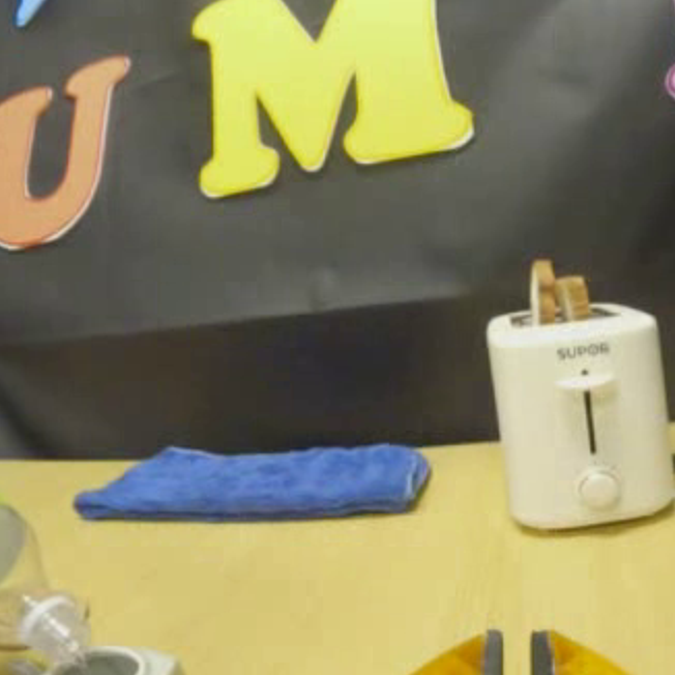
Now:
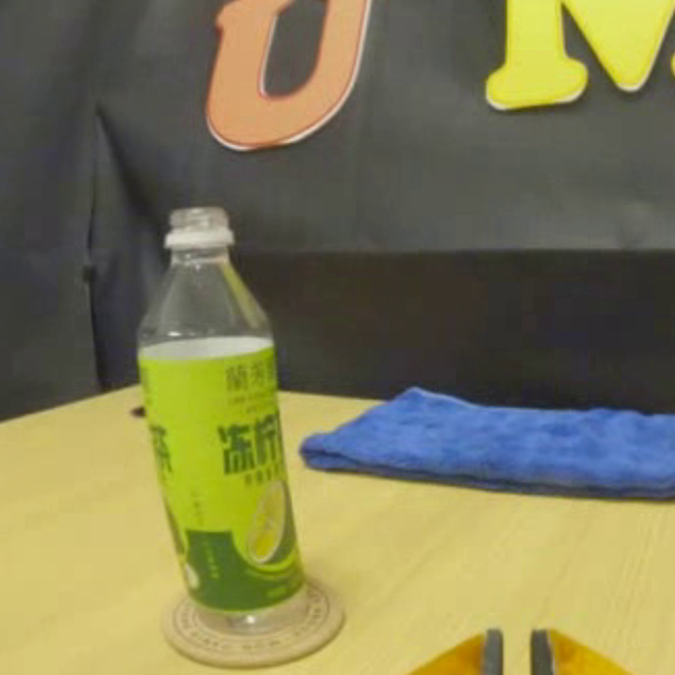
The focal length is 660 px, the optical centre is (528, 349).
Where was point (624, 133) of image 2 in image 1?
[312, 208]
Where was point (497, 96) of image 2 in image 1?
[209, 186]
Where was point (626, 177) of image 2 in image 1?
[315, 246]
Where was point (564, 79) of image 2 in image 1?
[259, 166]
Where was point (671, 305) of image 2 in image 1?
[360, 353]
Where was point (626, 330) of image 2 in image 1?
[327, 378]
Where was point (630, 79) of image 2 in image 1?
[311, 161]
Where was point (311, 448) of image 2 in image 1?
[82, 503]
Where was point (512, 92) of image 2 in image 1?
[220, 181]
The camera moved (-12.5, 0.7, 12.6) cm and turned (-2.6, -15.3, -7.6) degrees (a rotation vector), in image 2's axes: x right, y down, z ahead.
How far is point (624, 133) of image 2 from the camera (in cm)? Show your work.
Same point in image 1: (312, 208)
Lens distortion: too large to triangulate
Estimated depth ≈ 62.0 cm
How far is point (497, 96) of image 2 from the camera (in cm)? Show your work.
Same point in image 1: (209, 186)
Lens distortion: too large to triangulate
Estimated depth ≈ 66.9 cm
